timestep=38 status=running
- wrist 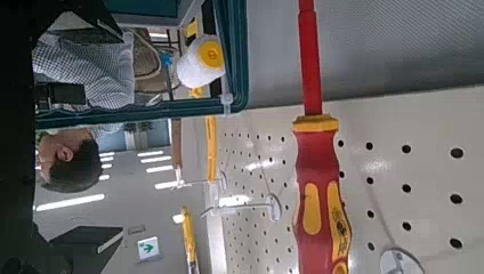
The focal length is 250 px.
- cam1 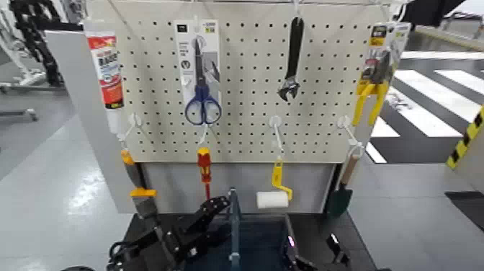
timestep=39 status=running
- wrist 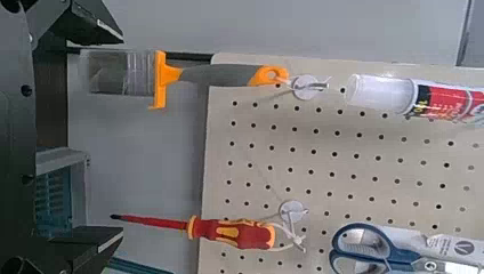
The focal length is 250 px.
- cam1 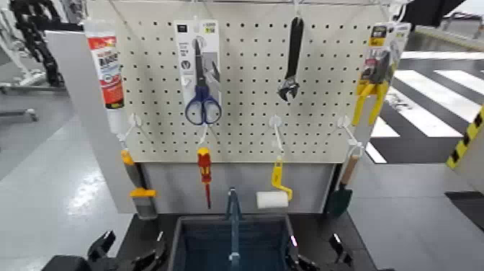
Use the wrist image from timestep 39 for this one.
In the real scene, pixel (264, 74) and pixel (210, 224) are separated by 175 mm, point to point.
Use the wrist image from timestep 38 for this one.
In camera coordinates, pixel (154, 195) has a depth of 3150 mm.
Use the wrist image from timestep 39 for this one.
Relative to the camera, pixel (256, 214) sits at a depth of 367 mm.
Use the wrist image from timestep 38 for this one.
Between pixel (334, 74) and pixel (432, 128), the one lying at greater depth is pixel (334, 74).
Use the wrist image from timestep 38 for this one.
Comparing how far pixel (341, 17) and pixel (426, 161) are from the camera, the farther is pixel (341, 17).
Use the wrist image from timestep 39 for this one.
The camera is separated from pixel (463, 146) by 318 mm.
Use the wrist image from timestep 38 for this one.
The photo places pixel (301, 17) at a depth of 129 mm.
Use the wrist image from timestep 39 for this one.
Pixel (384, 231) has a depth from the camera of 317 mm.
